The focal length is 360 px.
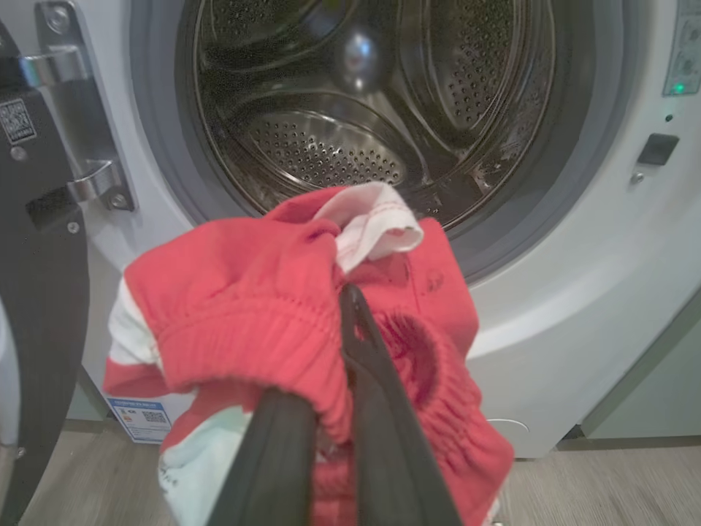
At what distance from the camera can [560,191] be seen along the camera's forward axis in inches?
10.93

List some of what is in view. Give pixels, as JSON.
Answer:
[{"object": "clothes", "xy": [243, 307]}]

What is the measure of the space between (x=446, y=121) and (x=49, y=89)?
1.777 ft

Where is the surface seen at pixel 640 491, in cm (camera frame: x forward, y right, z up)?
(53.6, 43.8, -34.6)

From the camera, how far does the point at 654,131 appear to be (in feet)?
0.81

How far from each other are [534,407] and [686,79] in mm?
369

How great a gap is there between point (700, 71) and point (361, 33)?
0.44 metres

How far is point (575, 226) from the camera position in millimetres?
301

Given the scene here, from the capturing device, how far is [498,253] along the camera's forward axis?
1.038ft

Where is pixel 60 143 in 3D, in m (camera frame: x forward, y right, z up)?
(0.217, -0.184, 0.076)

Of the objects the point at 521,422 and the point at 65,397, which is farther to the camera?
the point at 521,422

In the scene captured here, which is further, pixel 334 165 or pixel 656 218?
pixel 334 165

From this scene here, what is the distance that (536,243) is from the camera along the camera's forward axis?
1.030 feet

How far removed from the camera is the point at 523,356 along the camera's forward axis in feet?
1.24

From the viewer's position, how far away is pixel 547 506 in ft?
1.68

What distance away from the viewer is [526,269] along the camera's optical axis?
330 millimetres

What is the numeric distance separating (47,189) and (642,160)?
410 mm

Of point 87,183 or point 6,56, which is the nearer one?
point 6,56
